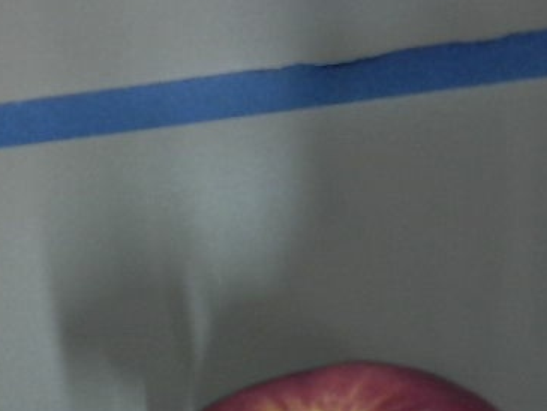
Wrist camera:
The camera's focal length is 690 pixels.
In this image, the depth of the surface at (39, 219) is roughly 6.3 inches.
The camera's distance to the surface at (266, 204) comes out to 6.1 inches.
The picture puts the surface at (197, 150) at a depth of 6.1 inches.
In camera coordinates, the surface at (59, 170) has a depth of 6.2 inches.
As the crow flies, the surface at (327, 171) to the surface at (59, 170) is 2.4 inches.
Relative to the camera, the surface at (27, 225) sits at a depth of 6.3 inches.
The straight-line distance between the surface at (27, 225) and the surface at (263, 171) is 2.2 inches.
